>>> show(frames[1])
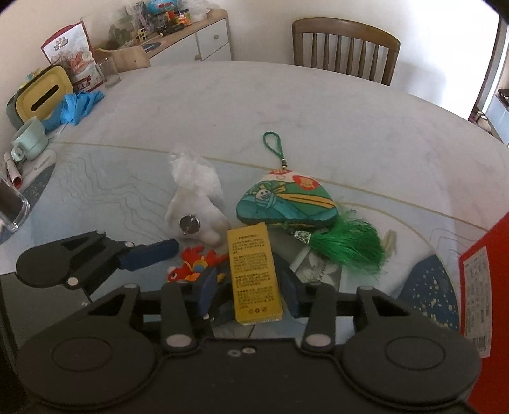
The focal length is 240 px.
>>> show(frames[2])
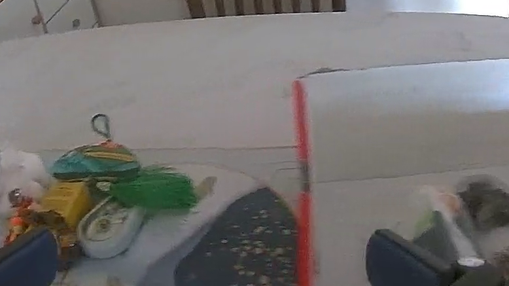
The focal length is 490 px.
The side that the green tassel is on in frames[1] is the right.
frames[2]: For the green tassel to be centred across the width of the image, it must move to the right.
